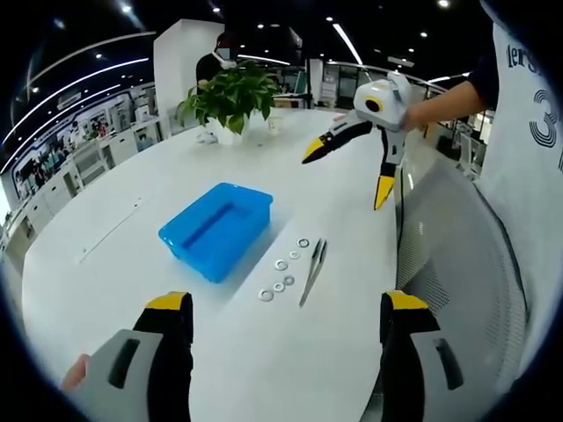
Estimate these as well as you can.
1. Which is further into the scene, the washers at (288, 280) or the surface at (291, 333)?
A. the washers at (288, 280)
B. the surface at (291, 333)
A
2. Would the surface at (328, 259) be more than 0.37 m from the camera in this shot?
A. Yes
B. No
B
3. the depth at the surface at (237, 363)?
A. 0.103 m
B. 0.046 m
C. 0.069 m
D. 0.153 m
D
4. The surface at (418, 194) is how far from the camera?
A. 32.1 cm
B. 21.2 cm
A
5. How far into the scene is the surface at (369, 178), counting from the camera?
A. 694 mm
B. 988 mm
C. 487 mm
C
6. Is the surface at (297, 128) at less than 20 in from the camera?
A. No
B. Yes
A
